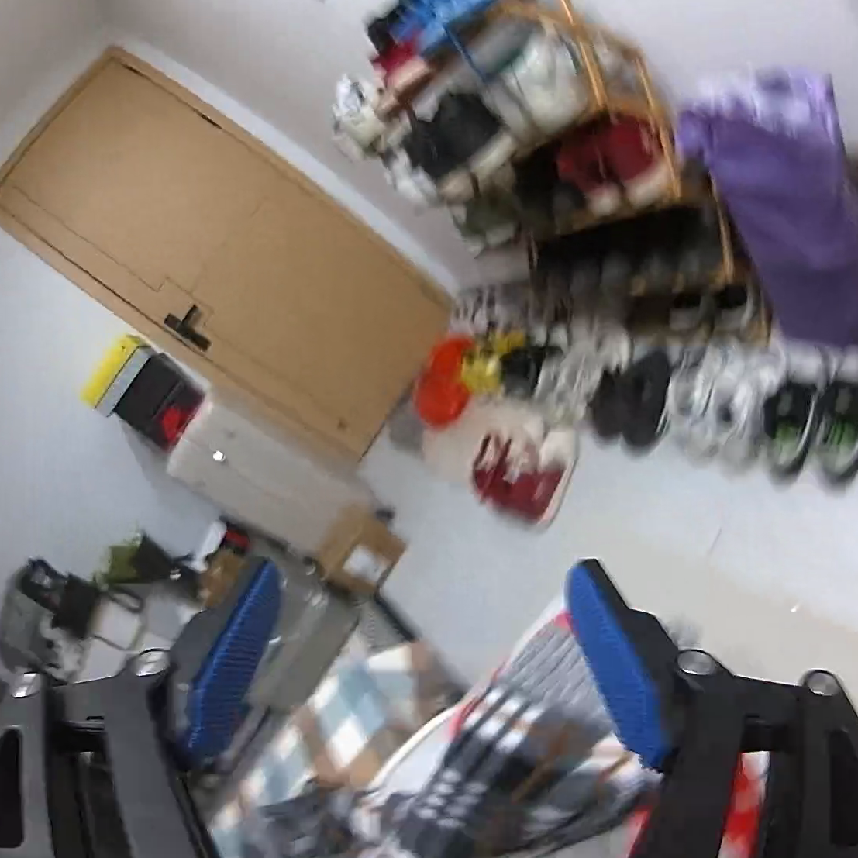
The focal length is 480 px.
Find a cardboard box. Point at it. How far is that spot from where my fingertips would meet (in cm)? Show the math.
Where the fingertips would meet: at (428, 567), depth ≈ 12.9 cm
Cardboard box: at (362, 551), depth ≈ 138.3 cm
Ahead = object depth − fingertip depth = 138.3 − 12.9 = 125.4 cm
Right of the fingertips ≈ -18.6 cm
Down from the fingertips ≈ 30.6 cm
Straight-line distance = √(ahead² + right² + down²) = √(125.4² + (-18.6)² + 30.6²) = 130.4 cm
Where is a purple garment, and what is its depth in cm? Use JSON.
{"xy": [766, 135], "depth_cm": 44.0}
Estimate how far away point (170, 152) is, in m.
1.468
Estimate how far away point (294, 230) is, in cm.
176.0
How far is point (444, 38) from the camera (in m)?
0.584
